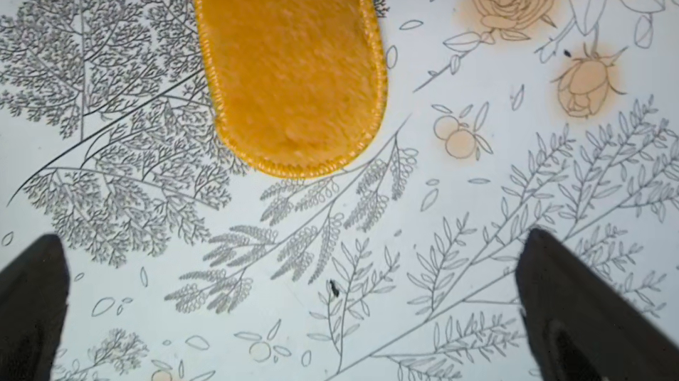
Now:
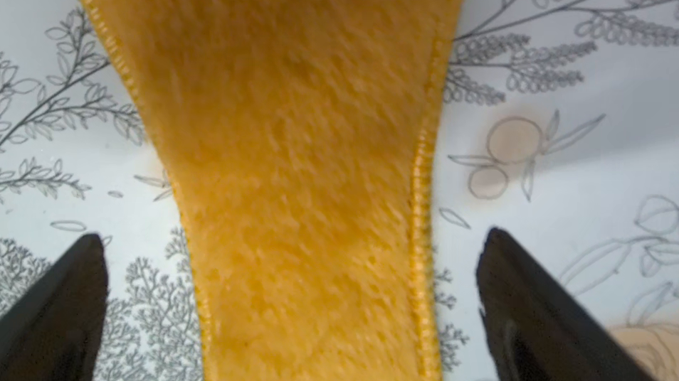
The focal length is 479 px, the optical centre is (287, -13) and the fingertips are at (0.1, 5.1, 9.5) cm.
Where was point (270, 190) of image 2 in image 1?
out of view
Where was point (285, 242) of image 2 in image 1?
out of view
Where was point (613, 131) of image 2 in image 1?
out of view
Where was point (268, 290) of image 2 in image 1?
out of view
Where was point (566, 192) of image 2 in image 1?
out of view
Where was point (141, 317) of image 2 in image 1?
[151, 16]
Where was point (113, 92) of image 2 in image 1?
out of view
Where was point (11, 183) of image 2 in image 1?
out of view
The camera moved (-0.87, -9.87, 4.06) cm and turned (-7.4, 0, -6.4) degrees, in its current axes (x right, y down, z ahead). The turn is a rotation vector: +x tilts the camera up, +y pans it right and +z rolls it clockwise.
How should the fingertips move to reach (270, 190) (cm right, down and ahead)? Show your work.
Same point in image 1: out of view, so can't triangulate
Depth by eye ≈ 10.8 cm
Right of the camera ≈ -0.4 cm
Down from the camera ≈ 4.3 cm
From the fingertips = (right, down, depth) − fingertips = (-0.4, 4.3, 10.8) − (0.1, 5.1, 9.5) = (-0.5, -0.8, 1.3) cm
Between the fingers? maybe
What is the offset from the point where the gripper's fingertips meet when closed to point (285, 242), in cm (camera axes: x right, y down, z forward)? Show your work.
Same point in image 1: out of view, so can't triangulate
Depth by eye ≈ 11.1 cm
Right of the camera ≈ -0.1 cm
Down from the camera ≈ 5.5 cm
From the fingertips = (right, down, depth) − fingertips = (-0.1, 5.5, 11.1) − (0.1, 5.1, 9.5) = (-0.2, 0.4, 1.6) cm
Between the fingers? maybe
